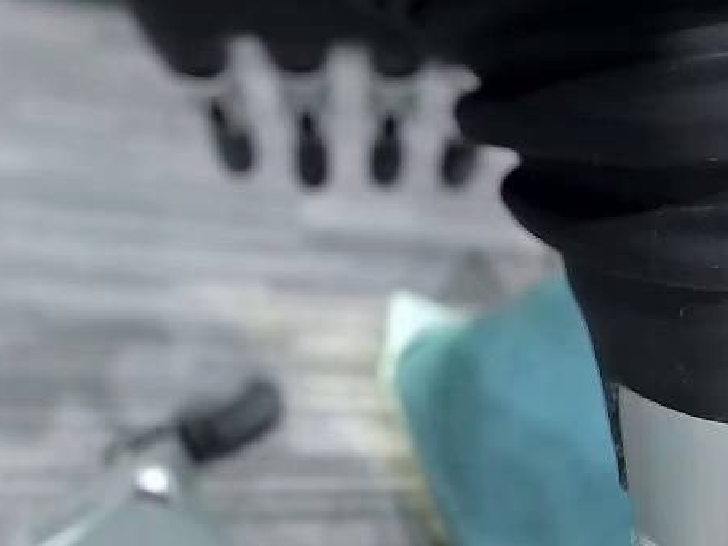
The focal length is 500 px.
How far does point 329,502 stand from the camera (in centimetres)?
57.3

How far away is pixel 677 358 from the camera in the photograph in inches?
3.62

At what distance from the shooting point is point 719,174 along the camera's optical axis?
0.064 m

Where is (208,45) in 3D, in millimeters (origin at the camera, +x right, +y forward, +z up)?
(-32, 104, 47)

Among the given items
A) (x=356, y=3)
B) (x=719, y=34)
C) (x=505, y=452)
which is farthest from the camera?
(x=505, y=452)

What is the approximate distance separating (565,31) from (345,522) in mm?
604

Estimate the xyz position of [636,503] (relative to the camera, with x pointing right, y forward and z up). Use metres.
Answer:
(0.073, 0.134, -0.062)

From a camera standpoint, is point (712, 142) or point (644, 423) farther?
point (644, 423)

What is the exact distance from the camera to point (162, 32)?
102mm

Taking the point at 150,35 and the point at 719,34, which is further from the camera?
the point at 150,35

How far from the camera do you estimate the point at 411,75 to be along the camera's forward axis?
12.5 centimetres

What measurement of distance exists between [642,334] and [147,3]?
0.112 metres

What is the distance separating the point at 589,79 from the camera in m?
0.064

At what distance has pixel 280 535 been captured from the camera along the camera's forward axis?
55.8 centimetres

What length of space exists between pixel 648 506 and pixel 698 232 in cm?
9.2

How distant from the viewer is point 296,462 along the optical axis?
0.566 meters

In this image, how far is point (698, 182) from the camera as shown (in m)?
0.066

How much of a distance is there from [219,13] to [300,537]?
0.583m

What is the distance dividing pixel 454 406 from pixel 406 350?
11.8 centimetres

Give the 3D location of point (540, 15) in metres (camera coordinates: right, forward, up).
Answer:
(0.023, 0.064, 0.033)

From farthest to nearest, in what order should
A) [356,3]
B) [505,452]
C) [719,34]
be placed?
1. [505,452]
2. [356,3]
3. [719,34]

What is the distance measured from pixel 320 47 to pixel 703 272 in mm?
80

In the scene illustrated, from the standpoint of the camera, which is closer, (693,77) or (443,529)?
(693,77)
